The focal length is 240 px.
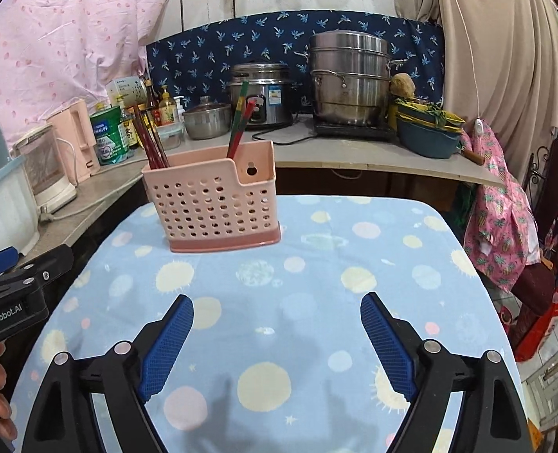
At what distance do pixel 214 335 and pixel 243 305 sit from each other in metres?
0.052

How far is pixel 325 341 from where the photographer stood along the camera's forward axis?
0.765 ft

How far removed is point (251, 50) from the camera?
2.868 ft

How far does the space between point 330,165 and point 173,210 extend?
0.386 metres

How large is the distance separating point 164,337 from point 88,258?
609mm

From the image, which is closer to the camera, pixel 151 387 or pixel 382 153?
pixel 151 387

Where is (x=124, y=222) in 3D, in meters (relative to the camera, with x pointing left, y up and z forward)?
(0.343, 0.011, 0.462)

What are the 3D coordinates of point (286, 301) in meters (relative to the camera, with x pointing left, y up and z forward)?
(-0.009, -0.090, 0.281)

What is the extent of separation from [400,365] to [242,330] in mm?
214

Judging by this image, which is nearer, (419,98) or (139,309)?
(139,309)

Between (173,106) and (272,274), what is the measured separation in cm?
94.5

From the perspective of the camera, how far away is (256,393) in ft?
0.622

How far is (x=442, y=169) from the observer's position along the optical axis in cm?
54.6

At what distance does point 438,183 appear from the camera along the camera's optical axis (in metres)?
0.656

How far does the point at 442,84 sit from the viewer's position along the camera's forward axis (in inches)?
29.23

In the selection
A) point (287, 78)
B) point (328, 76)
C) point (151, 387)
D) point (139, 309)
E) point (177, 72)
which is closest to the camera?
point (151, 387)

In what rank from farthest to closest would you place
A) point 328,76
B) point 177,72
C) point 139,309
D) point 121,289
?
point 177,72, point 328,76, point 121,289, point 139,309

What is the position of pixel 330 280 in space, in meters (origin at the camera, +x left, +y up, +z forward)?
(-0.066, -0.069, 0.304)

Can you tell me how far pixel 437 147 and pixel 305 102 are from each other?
0.673 m

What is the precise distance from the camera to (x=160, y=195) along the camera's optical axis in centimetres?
31.9

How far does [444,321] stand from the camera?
226mm

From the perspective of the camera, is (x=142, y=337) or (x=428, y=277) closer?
(x=142, y=337)

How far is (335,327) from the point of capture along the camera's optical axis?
24.6 centimetres
